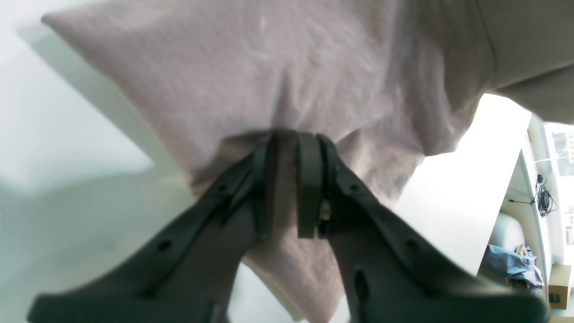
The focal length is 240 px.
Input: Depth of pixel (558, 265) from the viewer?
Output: Depth: 1360 mm.
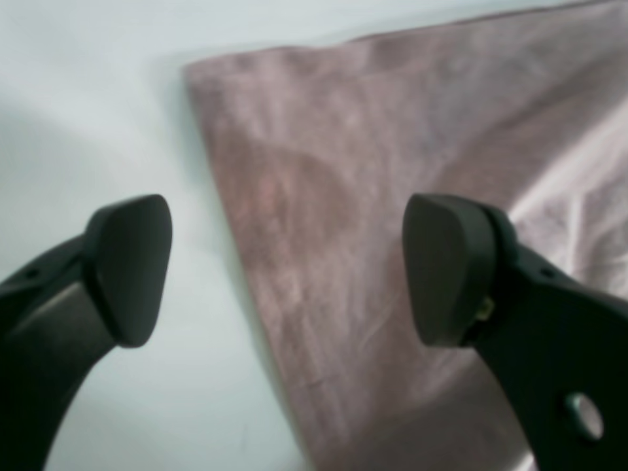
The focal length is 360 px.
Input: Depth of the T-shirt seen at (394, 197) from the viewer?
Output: Depth: 137 mm.
